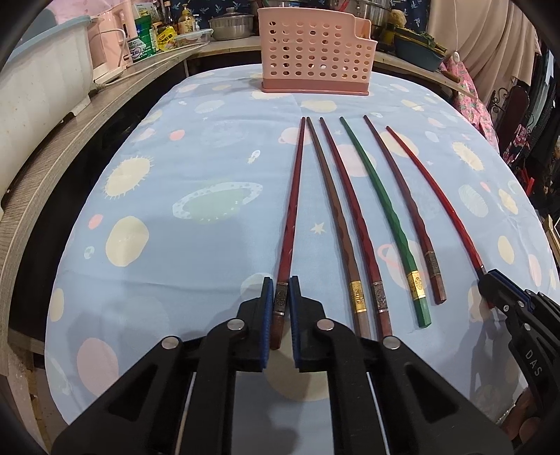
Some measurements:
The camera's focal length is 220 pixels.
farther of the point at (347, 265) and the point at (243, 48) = The point at (243, 48).
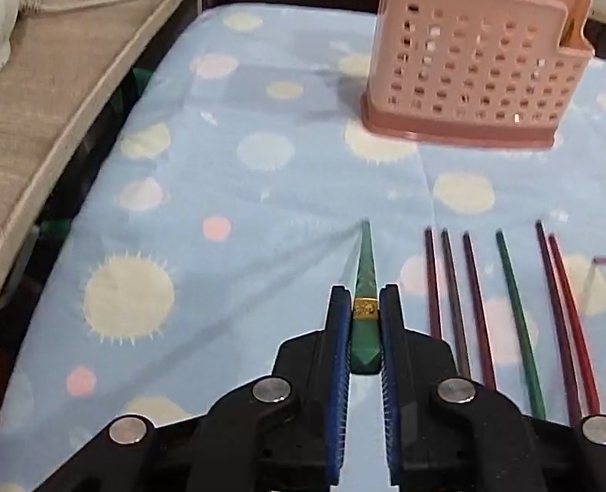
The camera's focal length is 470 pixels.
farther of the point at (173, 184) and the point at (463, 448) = The point at (173, 184).
